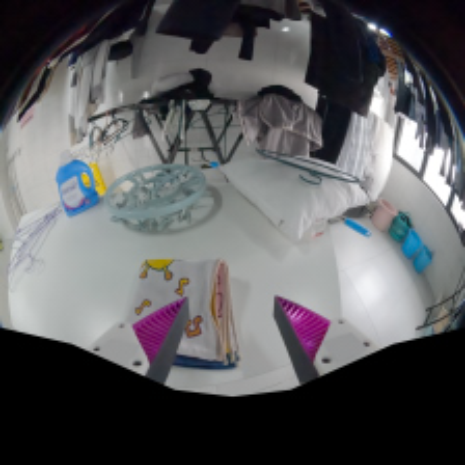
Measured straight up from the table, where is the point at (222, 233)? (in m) Roughly 0.000 metres.
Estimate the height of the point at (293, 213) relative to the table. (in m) Roughly 0.090 metres.
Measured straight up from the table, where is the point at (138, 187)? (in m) Roughly 0.048 metres.
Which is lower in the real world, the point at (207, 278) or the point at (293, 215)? The point at (207, 278).
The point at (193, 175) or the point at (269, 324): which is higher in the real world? The point at (193, 175).
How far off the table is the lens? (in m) Roughly 0.305 metres.
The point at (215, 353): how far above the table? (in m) Roughly 0.048 metres.
